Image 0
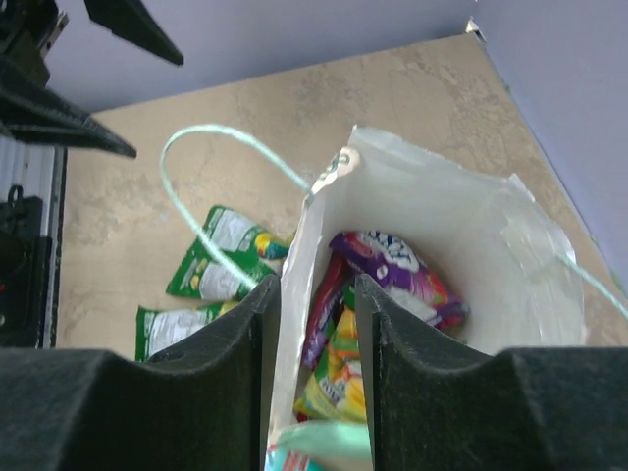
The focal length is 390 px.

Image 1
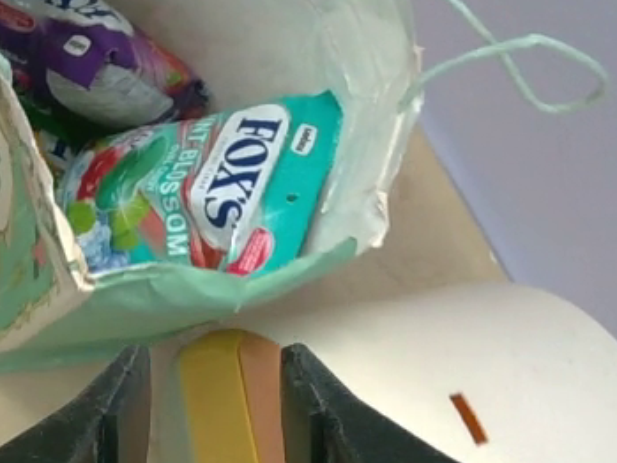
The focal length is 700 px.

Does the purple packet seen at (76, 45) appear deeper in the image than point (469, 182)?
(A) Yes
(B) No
B
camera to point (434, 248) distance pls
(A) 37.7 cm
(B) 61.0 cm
B
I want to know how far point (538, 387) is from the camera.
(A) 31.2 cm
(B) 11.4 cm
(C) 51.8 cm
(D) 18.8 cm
A
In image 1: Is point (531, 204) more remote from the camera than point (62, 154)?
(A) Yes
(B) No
A
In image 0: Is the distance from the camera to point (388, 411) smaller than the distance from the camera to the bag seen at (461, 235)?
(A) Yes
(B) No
A
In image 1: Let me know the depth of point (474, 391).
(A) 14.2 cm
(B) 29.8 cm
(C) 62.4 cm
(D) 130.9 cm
B
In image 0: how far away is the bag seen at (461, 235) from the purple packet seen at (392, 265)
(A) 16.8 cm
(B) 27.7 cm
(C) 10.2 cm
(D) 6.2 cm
D
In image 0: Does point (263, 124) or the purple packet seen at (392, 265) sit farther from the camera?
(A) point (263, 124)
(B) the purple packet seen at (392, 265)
A
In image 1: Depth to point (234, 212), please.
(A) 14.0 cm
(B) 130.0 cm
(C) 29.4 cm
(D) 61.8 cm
C
